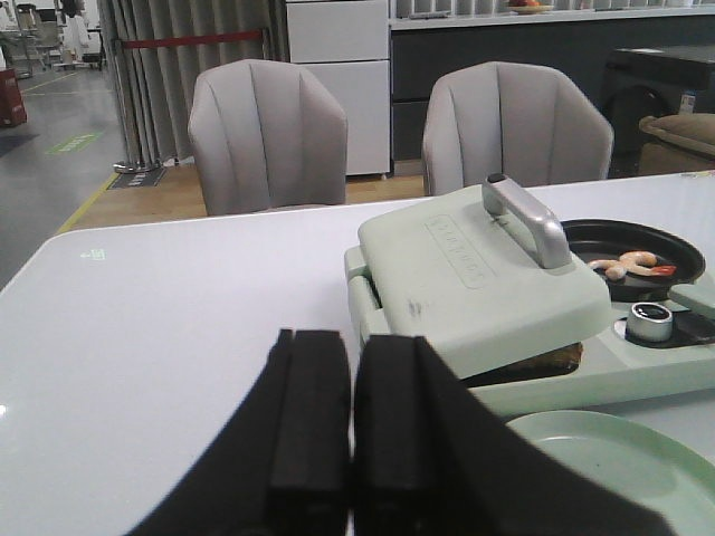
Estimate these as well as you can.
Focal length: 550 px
Question: Camera distance of pixel [520, 257] in m? Roughly is fine.
Answer: 0.46

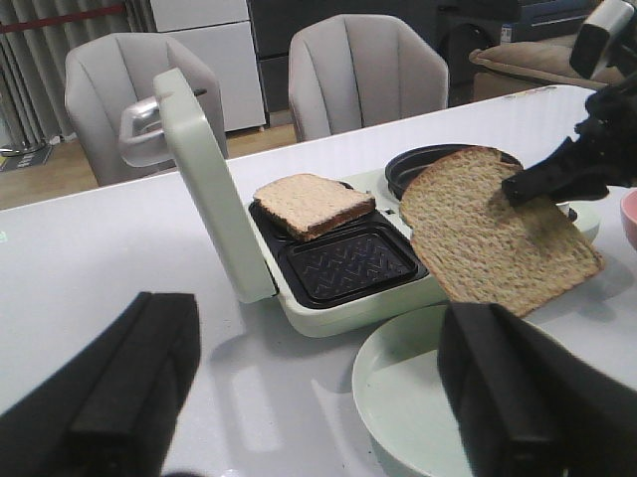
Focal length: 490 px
Question: Camera distance of pixel [305, 321] in m? Roughly is fine.
Answer: 0.43

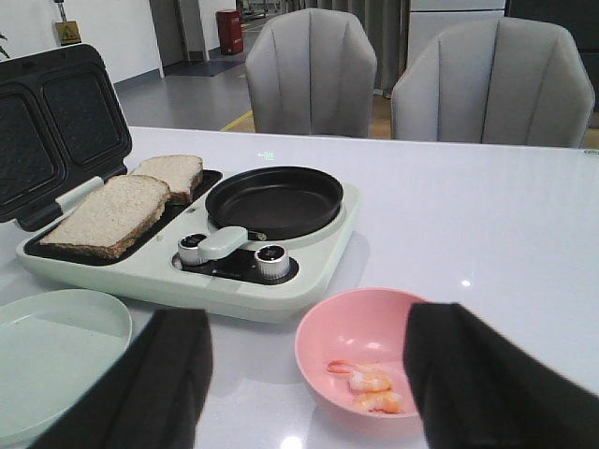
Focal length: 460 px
Question: Camera distance of pixel [65, 119] in m? Roughly is fine.
Answer: 0.60

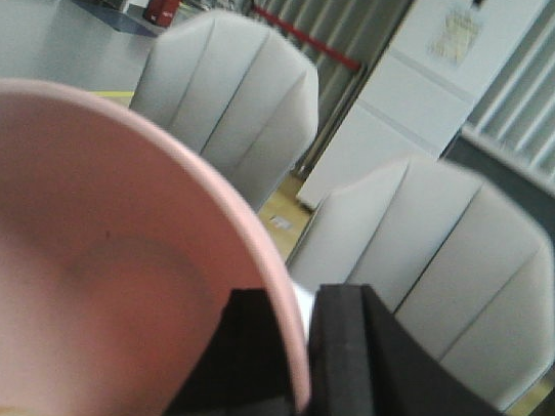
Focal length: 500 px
Question: Camera distance of pixel [47, 117] in m? Roughly is fine.
Answer: 0.12

